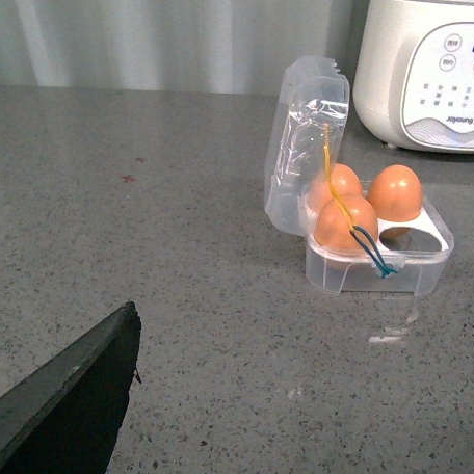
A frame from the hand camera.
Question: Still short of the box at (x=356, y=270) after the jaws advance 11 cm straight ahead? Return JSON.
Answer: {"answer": true}

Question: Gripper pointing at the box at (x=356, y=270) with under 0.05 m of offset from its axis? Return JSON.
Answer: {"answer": false}

